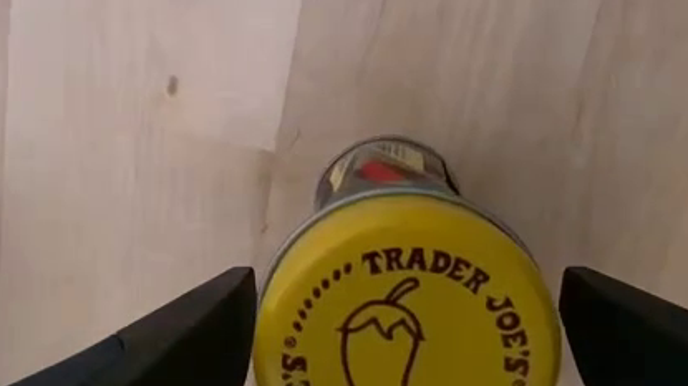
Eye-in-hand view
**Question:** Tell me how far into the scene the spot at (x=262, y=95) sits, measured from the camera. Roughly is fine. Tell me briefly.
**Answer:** About 179 mm from the camera.

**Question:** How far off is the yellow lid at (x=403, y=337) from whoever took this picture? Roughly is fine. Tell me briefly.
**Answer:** Depth: 80 mm.

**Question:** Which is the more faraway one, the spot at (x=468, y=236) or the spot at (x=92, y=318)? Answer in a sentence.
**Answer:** It's the spot at (x=92, y=318).

